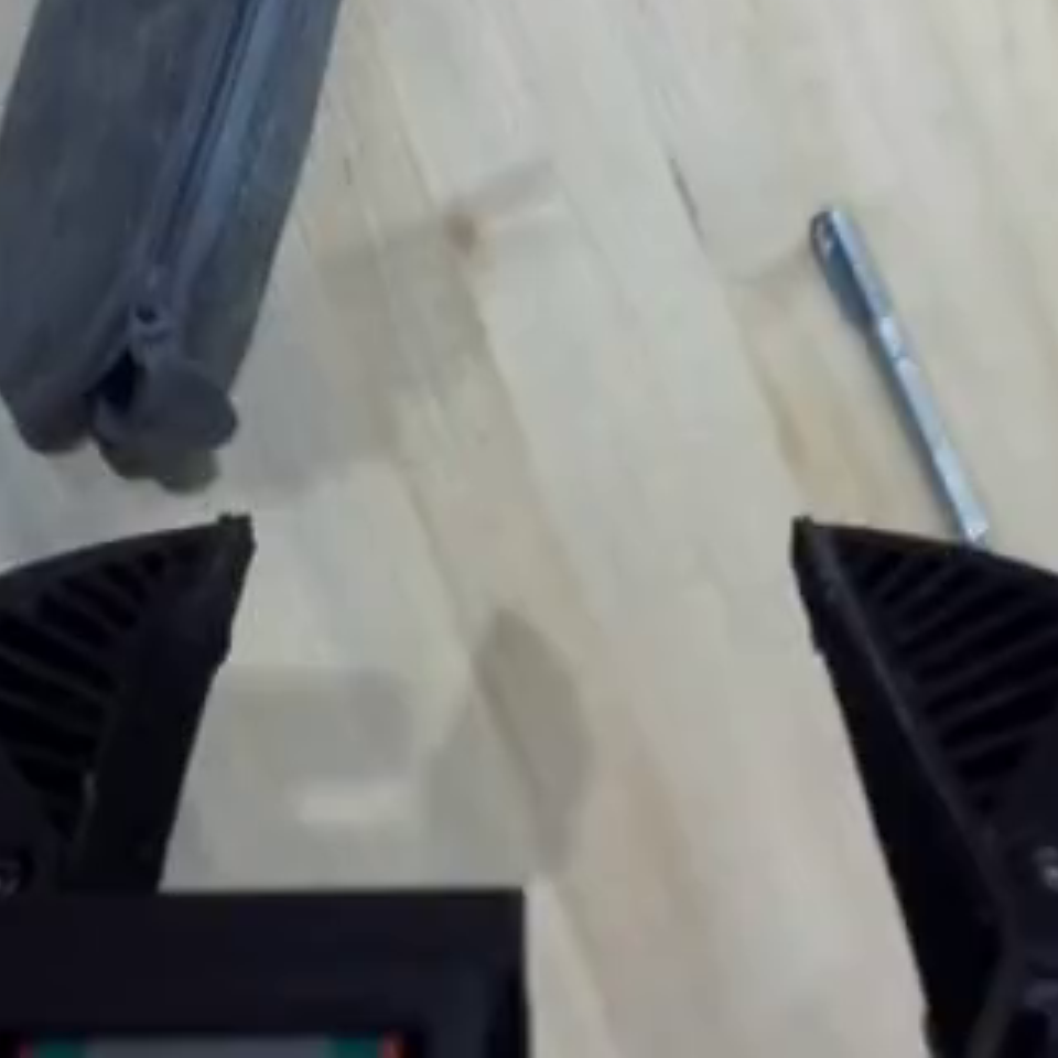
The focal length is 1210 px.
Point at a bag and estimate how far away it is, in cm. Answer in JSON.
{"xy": [153, 137], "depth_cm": 28.0}
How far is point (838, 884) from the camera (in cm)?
42.9
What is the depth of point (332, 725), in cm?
36.8
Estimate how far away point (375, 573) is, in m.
0.38
